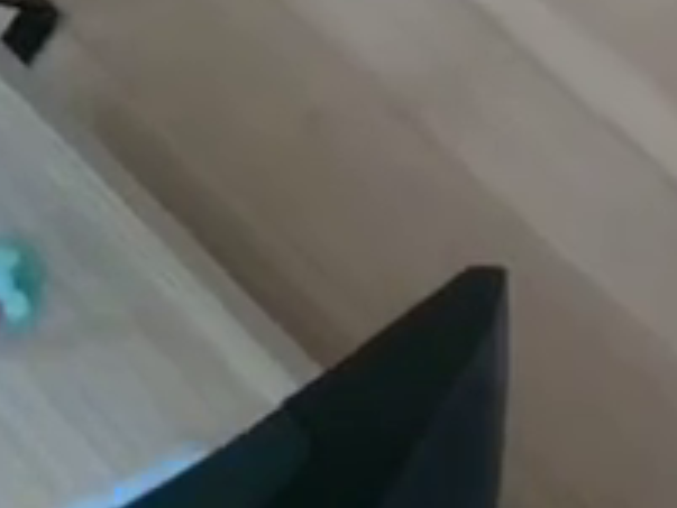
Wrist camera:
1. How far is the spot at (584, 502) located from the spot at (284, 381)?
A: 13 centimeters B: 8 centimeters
B
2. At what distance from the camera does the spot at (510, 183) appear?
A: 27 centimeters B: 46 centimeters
A
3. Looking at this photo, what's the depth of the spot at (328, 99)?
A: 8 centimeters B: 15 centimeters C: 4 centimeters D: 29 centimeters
D
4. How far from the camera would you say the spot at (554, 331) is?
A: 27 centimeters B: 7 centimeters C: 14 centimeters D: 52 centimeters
A
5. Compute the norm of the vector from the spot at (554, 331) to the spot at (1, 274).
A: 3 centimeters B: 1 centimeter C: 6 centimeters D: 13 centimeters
D
